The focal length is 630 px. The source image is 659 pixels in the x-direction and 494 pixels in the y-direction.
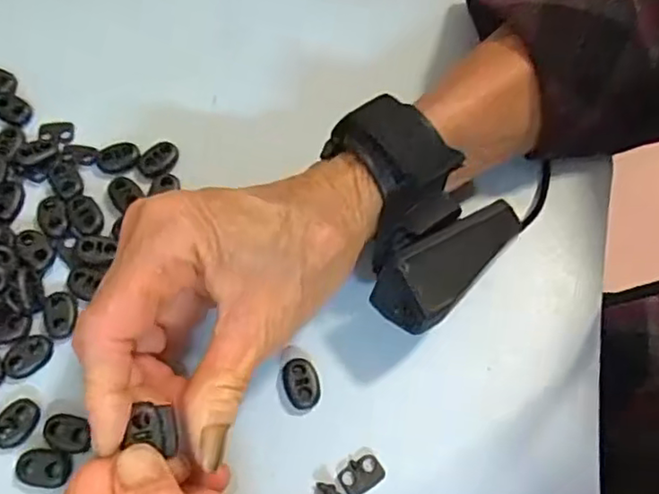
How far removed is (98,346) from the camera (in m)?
0.20

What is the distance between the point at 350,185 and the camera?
243 millimetres

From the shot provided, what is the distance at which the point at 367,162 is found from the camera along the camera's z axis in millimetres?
249

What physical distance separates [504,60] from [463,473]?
0.580ft

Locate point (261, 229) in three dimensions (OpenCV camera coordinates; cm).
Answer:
(-2.4, -0.6, 21.8)

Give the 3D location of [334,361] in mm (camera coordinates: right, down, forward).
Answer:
(2, 50, 272)

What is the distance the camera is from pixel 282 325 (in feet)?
0.71

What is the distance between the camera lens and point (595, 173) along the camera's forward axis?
1.076ft

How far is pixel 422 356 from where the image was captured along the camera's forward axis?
276 millimetres

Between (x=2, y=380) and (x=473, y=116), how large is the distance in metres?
0.23

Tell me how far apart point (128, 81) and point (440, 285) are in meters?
0.28

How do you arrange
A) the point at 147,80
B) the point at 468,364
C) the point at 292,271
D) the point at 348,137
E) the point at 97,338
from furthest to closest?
the point at 147,80
the point at 468,364
the point at 348,137
the point at 292,271
the point at 97,338

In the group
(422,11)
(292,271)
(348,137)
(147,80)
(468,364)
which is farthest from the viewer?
(147,80)

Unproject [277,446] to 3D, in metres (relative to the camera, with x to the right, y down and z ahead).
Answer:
(-0.022, 0.083, 0.257)

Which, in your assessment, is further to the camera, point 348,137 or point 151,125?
point 151,125

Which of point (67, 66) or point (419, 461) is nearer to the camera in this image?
point (419, 461)

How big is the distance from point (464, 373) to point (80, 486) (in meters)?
0.16

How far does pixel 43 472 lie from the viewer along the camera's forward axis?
23.8 centimetres

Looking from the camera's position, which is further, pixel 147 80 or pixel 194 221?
pixel 147 80

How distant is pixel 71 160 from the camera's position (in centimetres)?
30.3

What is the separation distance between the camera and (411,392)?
0.887 ft

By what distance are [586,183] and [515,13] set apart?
91 mm

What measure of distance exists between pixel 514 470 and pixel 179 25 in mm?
319
